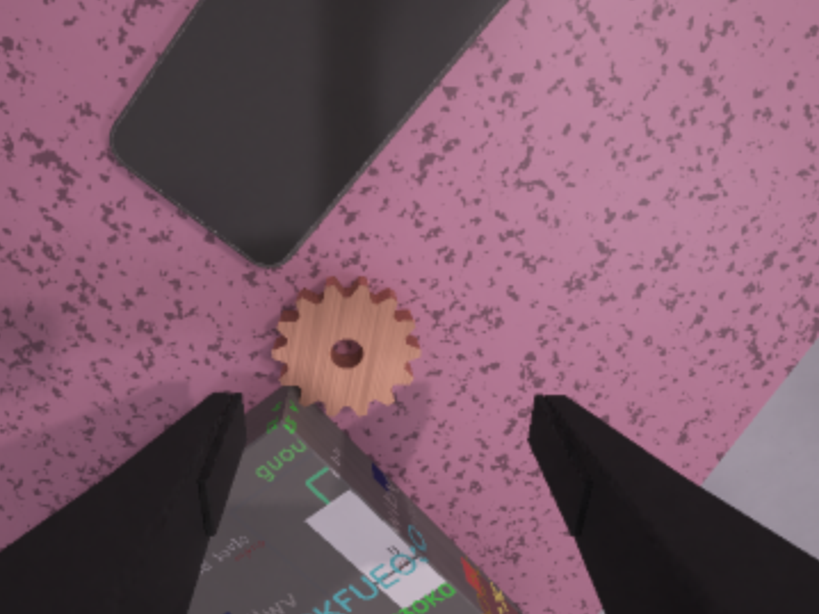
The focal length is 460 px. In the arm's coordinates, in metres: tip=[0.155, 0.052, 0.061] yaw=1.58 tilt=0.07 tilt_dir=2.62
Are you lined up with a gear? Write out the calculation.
Gear: at (338, 368)
Spot straight below the gripper: (379, 351)
Error right in the image ≈ -0.015 m
Error up in the image ≈ -0.007 m
Image right, in the arm's axes = (cos(yaw), sin(yaw)) = (cos(1.58), sin(1.58)) = (-0.009, 1.000)
Image up, in the arm's axes = (-sin(yaw), cos(yaw)) = (-1.000, -0.009)
Move = error right × image right + error up × image up = -0.015 × (-0.009, 1.000) + (-0.007) × (-1.000, -0.009) = (0.007, -0.015) m
New position = tip + move = (0.155, 0.052) + (0.007, -0.015) = (0.162, 0.037) m
Length of the move = √(0.007² + (-0.015)²) = 0.017 m
Lined up (within 0.02 m)? 0.017 < 0.02, so yes
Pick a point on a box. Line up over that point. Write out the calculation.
Box: at (338, 580)
Spot straight below the gripper: (379, 351)
Error right in the image ≈ -0.016 m
Error up in the image ≈ -0.088 m
Image right, in the arm's axes = (cos(yaw), sin(yaw)) = (cos(1.58), sin(1.58)) = (-0.009, 1.000)
Image up, in the arm's axes = (-sin(yaw), cos(yaw)) = (-1.000, -0.009)
Move = error right × image right + error up × image up = -0.016 × (-0.009, 1.000) + (-0.088) × (-1.000, -0.009) = (0.088, -0.015) m
New position = tip + move = (0.155, 0.052) + (0.088, -0.015) = (0.243, 0.037) m
Length of the move = √(0.088² + (-0.015)²) = 0.089 m
Lined up before moving (within 0.02 m)? 0.089 ≥ 0.02, so no
